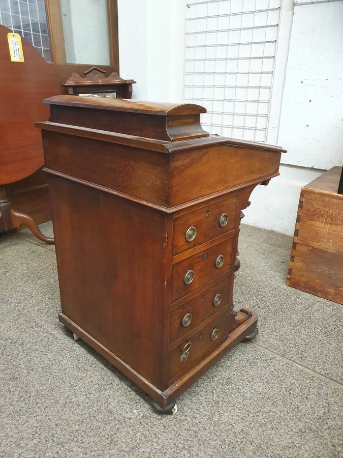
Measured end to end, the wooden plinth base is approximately 1.7 feet.
